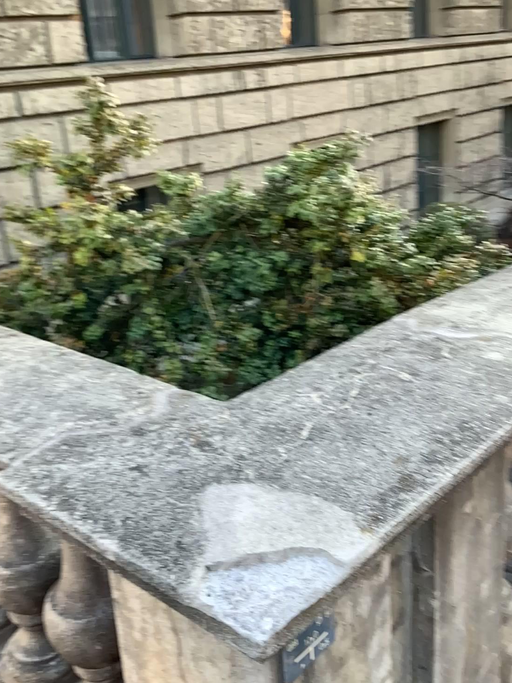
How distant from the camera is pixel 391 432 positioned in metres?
1.13

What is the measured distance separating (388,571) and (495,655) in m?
0.61

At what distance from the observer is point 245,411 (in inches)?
47.6

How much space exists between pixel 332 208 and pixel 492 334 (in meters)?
1.30

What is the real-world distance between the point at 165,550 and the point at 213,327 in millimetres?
1950

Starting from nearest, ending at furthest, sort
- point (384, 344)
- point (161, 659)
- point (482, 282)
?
point (161, 659), point (384, 344), point (482, 282)

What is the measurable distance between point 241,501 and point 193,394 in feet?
1.38

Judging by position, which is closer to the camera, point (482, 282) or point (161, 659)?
point (161, 659)

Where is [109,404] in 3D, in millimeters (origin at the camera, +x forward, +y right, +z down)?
(1255, -250, 107)

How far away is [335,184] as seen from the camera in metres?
2.63

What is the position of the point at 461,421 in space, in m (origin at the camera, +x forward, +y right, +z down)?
(1.15, 0.31, 0.12)

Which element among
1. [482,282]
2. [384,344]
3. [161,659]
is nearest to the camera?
[161,659]

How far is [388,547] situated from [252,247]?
6.73 feet

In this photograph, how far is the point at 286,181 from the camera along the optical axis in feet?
9.05

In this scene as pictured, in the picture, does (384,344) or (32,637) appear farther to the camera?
(32,637)

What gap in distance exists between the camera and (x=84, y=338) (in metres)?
2.76

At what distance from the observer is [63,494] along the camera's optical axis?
1.03m

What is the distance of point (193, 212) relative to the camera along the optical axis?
2.99 metres

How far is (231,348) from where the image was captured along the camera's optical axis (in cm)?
283

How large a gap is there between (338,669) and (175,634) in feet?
0.81

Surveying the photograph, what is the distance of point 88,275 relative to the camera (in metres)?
2.79

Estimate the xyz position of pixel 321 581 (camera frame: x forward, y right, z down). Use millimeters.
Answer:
(850, 74, 272)
